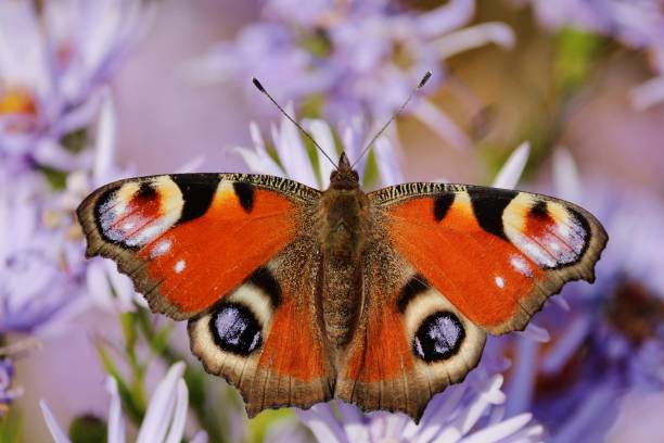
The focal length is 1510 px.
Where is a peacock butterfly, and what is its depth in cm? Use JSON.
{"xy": [337, 277], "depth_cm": 16.7}
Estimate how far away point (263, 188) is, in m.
0.167
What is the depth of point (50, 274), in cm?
18.8
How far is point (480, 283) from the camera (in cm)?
15.8
